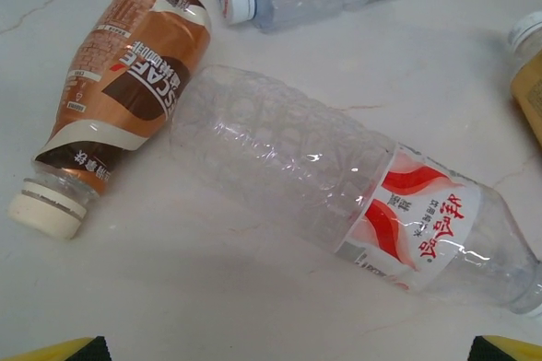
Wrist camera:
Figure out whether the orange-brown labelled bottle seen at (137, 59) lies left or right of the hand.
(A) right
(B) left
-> B
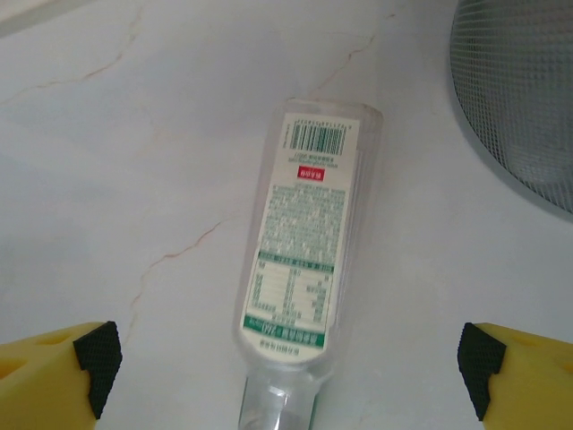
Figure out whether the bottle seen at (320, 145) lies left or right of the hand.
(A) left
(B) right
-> B
